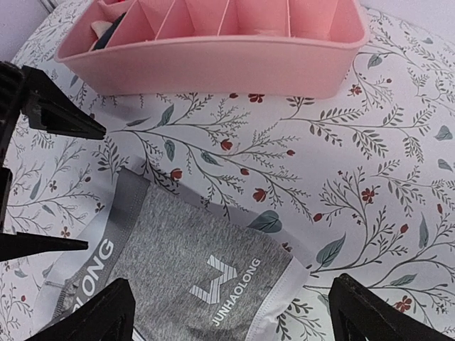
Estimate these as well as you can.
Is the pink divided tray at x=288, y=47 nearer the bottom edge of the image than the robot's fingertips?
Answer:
No.
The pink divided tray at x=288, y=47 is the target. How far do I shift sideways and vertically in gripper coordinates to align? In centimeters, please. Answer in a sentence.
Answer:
The in-plane displacement from the gripper axis to the pink divided tray at x=288, y=47 amounts to 4.3 cm to the right and 10.0 cm up.
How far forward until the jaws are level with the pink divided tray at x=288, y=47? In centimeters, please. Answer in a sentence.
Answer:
The remaining forward travel before the fingers are even with the pink divided tray at x=288, y=47 is 12.0 cm.
